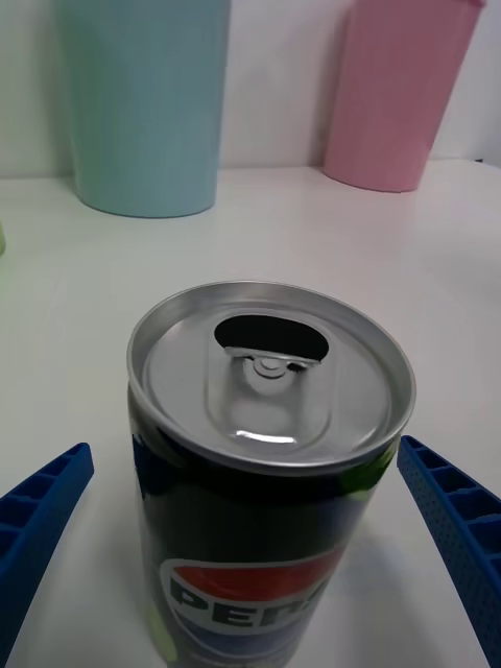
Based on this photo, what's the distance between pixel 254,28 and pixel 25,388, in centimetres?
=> 53.0
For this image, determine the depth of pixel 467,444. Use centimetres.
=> 20.1
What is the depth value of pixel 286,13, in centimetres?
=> 52.2
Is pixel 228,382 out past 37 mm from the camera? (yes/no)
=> yes
